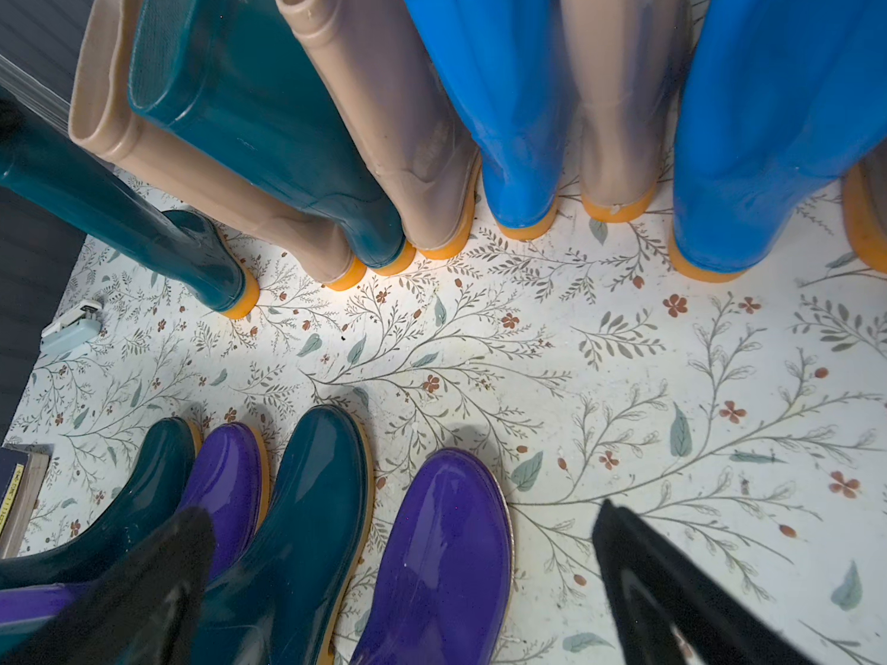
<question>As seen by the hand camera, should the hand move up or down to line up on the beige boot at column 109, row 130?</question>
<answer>up</answer>
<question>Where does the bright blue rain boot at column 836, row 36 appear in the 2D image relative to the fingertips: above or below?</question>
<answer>above</answer>
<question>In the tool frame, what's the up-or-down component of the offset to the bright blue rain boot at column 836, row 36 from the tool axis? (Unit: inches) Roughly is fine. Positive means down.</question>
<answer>-4</answer>
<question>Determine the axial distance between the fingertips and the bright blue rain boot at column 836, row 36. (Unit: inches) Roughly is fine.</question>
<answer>4</answer>
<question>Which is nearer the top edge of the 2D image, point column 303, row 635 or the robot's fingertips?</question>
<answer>the robot's fingertips</answer>
